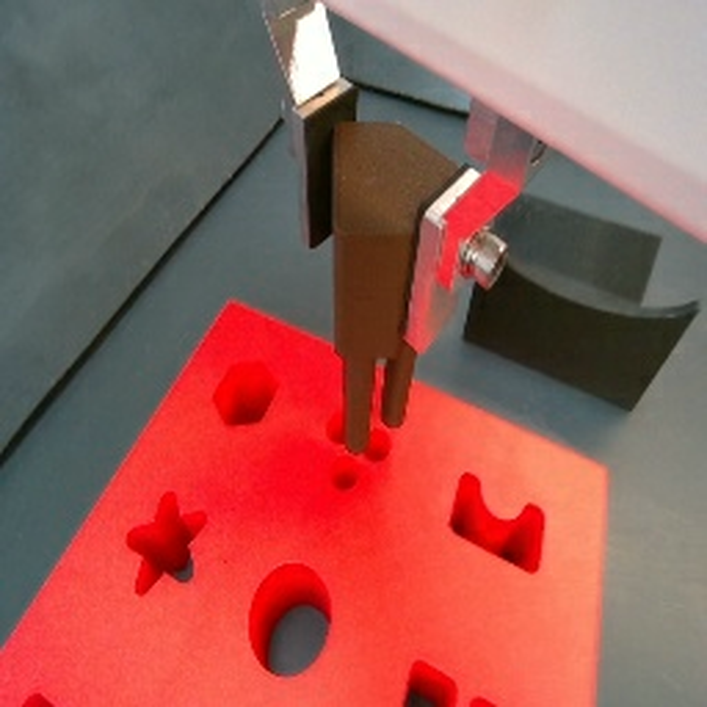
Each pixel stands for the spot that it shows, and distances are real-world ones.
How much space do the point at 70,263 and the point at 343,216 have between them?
286 mm

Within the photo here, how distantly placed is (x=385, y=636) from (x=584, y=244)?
0.275 m

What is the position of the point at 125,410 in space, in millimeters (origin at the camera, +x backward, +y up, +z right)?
(-298, -28, -152)

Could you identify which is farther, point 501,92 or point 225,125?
point 225,125

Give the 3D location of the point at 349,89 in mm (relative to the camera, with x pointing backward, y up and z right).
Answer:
(-133, 62, 1)

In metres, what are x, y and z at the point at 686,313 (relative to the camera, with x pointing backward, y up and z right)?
(-0.235, 0.018, 0.187)

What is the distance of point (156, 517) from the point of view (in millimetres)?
208

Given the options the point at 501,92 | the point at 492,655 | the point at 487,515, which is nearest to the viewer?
the point at 501,92

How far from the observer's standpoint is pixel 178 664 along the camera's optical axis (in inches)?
6.96

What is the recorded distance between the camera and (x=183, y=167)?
1.286ft

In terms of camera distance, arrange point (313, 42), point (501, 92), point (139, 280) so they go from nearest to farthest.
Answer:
point (501, 92), point (313, 42), point (139, 280)

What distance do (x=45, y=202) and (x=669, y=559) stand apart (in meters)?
0.437

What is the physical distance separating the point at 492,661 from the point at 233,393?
17.1 centimetres

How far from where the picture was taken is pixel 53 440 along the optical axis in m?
0.288

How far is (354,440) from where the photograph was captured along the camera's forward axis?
0.167 meters

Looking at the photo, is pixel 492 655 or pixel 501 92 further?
pixel 492 655

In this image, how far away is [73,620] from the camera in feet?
0.609

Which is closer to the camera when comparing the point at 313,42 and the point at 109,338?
the point at 313,42

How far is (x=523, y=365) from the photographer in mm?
309

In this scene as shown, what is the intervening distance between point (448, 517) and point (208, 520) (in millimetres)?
114

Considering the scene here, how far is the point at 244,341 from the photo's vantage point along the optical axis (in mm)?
259

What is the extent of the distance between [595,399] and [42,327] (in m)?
0.385

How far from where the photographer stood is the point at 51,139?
0.315 m
